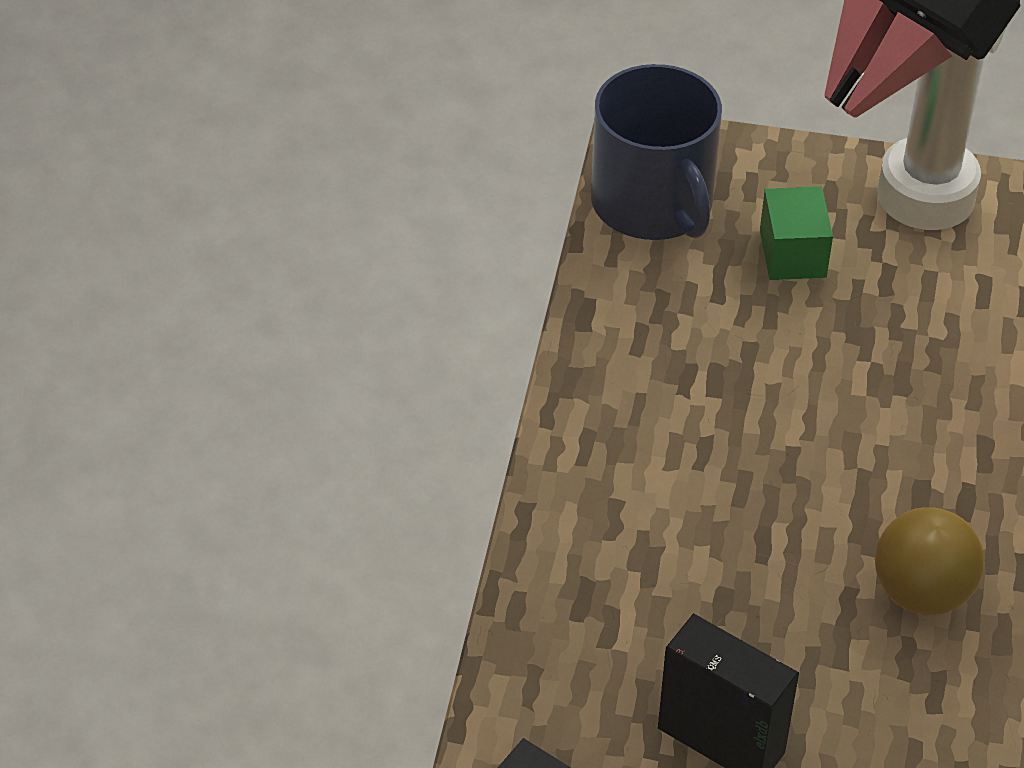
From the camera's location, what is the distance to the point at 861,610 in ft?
4.84

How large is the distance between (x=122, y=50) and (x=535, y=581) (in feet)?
5.39

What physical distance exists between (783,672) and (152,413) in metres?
1.34

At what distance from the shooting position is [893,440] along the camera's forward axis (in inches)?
61.66

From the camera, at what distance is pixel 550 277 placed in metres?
2.70

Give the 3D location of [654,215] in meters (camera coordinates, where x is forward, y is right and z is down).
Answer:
(1.670, 0.101, -0.120)

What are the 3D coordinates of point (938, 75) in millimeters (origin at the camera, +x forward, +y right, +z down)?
(1607, 291, -211)

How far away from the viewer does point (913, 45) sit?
125.3 cm

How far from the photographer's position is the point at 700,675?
134.7 centimetres

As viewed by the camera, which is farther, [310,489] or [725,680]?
[310,489]

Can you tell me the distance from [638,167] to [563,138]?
122.4 centimetres

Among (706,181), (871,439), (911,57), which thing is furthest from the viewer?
(706,181)

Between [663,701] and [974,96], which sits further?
[974,96]

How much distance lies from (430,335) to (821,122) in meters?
0.59

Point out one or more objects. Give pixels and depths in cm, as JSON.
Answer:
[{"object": "ball", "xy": [929, 561], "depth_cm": 142.5}, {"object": "mug", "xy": [651, 175], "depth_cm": 164.1}]

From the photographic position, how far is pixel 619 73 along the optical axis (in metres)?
1.67

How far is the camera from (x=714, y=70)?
293.8 cm

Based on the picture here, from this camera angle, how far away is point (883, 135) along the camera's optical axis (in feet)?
9.39
